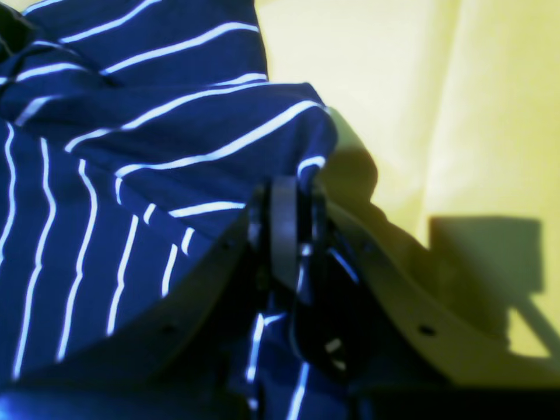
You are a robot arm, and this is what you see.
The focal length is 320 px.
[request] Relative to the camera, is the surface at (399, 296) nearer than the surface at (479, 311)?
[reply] Yes
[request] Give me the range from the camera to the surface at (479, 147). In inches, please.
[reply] 5.8
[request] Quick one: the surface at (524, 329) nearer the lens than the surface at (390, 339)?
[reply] No
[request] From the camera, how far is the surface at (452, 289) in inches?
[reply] 5.7
